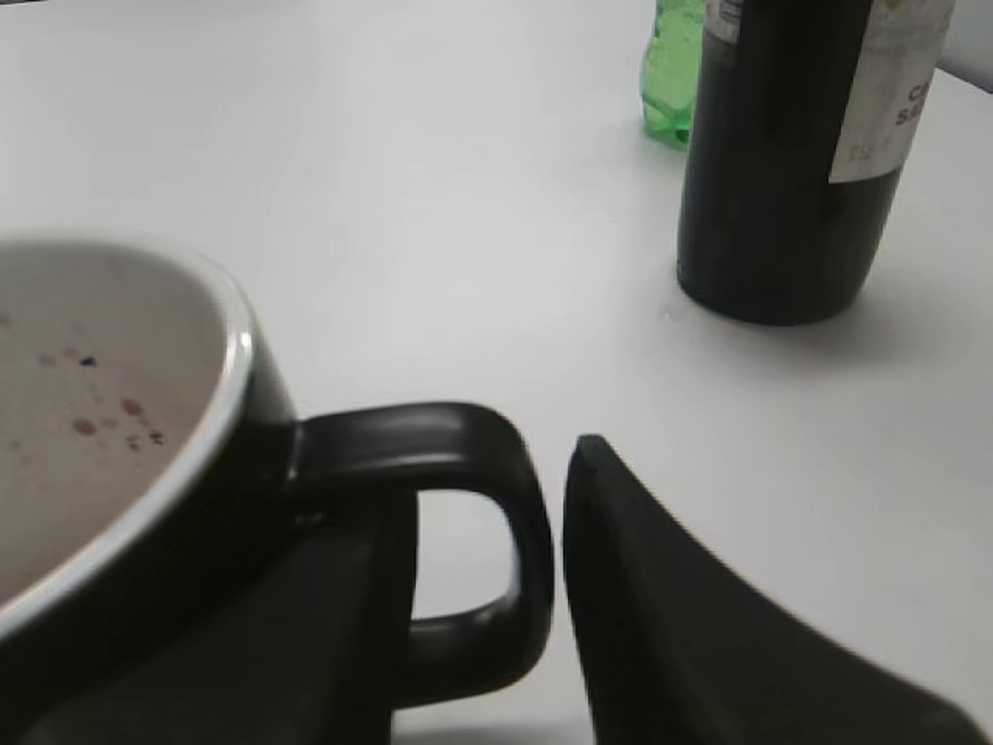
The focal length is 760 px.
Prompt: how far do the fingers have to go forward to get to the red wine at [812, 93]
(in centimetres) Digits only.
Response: 9.7

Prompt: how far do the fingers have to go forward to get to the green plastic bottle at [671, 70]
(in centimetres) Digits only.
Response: 24.2

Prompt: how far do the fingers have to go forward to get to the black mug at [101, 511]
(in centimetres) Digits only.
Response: 1.9

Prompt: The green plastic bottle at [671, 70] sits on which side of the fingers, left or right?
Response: right

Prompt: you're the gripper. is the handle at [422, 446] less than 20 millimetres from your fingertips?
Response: No

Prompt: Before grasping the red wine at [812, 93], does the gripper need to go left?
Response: No

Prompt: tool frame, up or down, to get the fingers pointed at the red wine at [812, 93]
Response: up

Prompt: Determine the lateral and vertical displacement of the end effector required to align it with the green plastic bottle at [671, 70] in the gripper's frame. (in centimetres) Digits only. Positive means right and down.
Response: 8.1, -4.5

